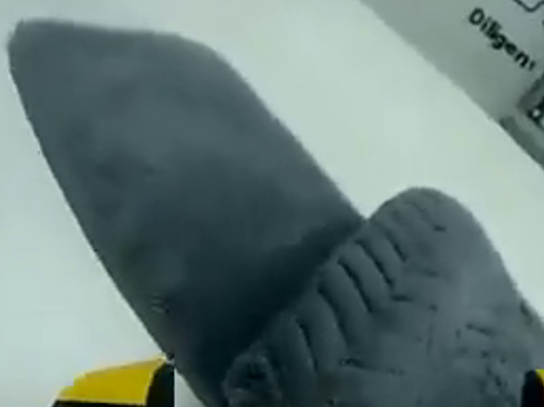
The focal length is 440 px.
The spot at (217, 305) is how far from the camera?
18.2 centimetres
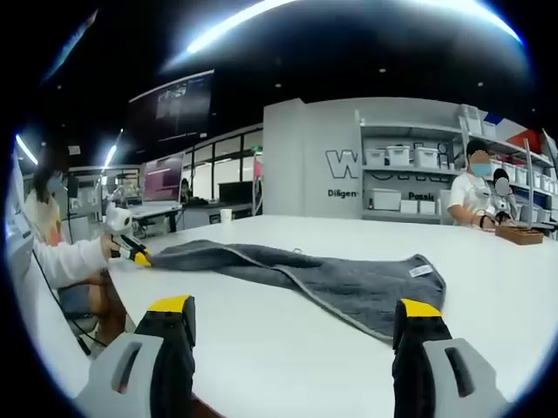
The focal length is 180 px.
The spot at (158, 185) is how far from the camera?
74.5 centimetres
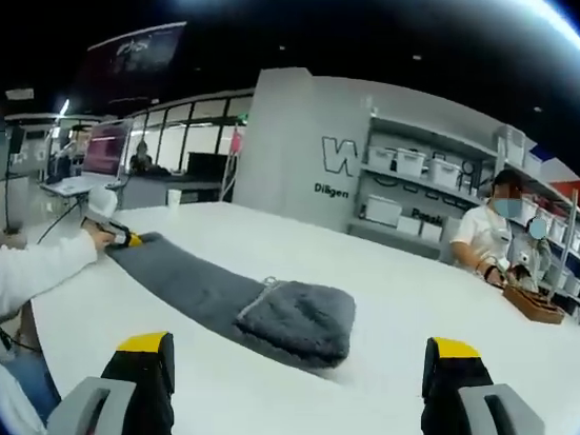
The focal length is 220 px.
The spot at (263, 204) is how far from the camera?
307.9 centimetres
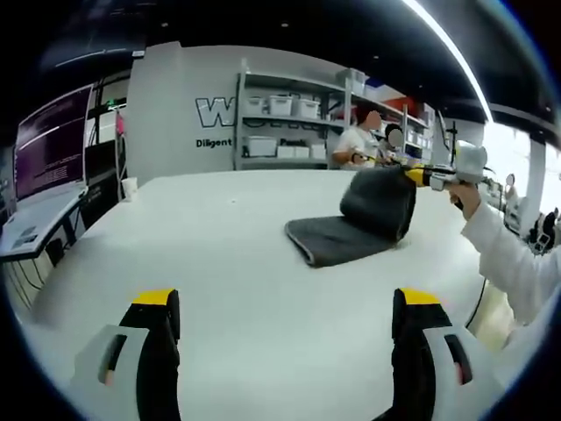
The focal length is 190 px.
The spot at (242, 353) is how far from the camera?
14.6 centimetres
